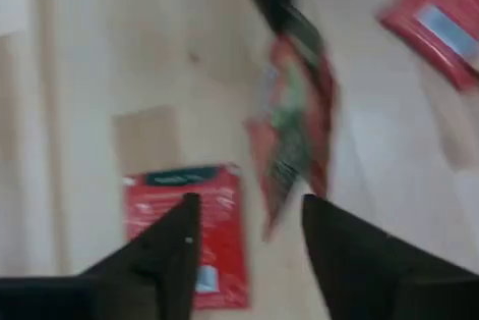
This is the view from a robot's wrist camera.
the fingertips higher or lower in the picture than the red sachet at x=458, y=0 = Lower
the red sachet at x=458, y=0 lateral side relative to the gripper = Right
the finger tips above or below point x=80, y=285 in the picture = Above
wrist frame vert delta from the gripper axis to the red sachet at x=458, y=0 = 7cm up
